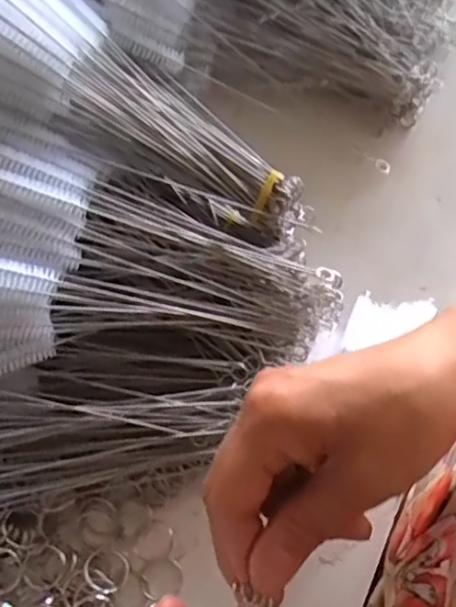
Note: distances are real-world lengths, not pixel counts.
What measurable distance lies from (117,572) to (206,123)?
268mm

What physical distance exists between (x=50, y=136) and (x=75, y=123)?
0.016 meters

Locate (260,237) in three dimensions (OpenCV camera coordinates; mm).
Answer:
(20, -40, 399)

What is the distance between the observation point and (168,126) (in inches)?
14.85

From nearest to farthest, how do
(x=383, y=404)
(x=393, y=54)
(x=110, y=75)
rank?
(x=383, y=404)
(x=110, y=75)
(x=393, y=54)

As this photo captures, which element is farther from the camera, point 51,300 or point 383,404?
point 51,300

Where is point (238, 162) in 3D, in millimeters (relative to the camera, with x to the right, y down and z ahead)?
(6, -80, 382)

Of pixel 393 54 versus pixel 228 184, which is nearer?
pixel 228 184

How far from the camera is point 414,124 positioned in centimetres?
46.4

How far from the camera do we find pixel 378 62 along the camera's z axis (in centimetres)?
44.3

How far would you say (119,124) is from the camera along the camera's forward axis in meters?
0.365

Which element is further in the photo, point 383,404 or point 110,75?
point 110,75

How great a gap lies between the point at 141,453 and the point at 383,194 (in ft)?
0.790

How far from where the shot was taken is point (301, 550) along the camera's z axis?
22.5cm

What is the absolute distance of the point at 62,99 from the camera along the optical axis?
0.354 metres

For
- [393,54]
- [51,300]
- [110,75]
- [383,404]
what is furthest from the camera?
[393,54]

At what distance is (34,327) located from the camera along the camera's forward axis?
338 millimetres

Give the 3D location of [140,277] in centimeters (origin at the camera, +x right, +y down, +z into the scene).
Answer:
(-4.8, -1.4, 36.0)

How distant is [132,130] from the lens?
0.366 metres

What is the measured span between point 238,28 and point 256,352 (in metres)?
0.217

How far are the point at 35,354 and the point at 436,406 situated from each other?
212 millimetres

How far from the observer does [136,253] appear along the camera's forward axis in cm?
35.9

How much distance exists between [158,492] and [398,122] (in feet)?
0.987
